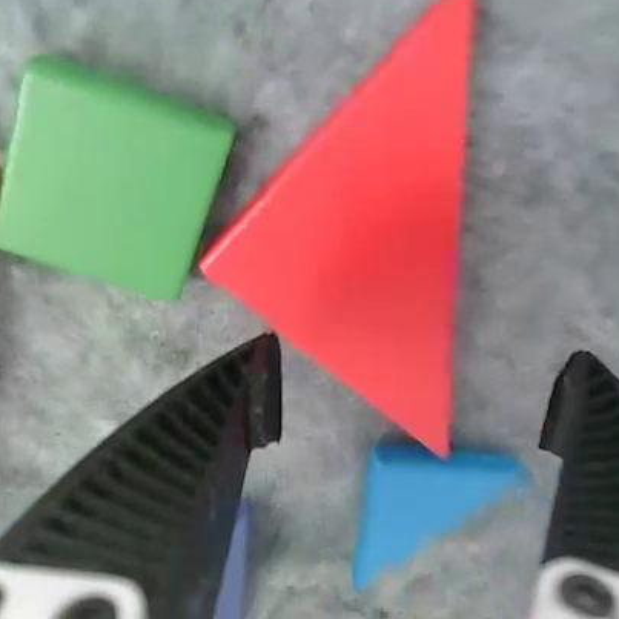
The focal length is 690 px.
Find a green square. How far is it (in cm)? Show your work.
Position in the image: (106, 178)
Edges: (7, 146), (207, 211)
Span in the image = sqrt((207 - 7)**2 + (211 - 146)**2) = 210 px
Actual span ~ 3.5 cm
Depth = focal length * actual span / span in the image = 690 * 3.5 / 210 = 11.5 cm
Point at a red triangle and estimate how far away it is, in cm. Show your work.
Position in the image: (372, 228)
Edges: (250, 203), (463, 216)
Span in the image = sqrt((463 - 250)**2 + (216 - 203)**2) = 213 px
Actual span ~ 3.8 cm
Depth = focal length * actual span / span in the image = 690 * 3.8 / 213 = 12.3 cm
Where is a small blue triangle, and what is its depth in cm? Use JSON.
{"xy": [426, 498], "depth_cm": 14.9}
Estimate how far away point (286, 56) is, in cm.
11.4
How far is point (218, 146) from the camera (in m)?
0.12
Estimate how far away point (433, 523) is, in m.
0.15
